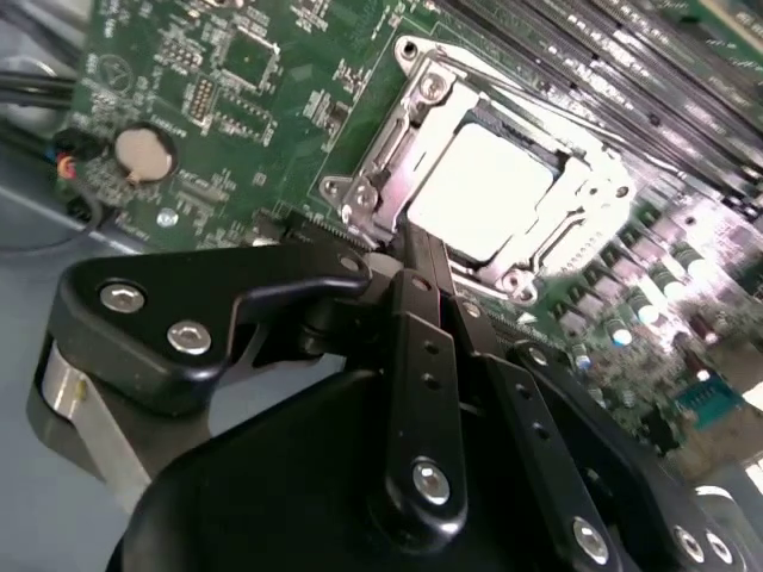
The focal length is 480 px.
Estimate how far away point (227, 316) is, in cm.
8.0
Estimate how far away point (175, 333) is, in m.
0.072
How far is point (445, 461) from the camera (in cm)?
6.7
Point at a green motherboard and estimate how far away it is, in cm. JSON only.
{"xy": [240, 72], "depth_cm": 16.1}
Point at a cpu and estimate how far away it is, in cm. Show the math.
Position in the image: (483, 192)
Edges: (450, 246), (516, 146)
Apparent size = sqrt((516 - 450)**2 + (246 - 146)**2) = 120 px
True size ~ 4.3 cm
Depth = focal length * true size / apparent size = 480 * 4.3 / 120 = 17.2 cm
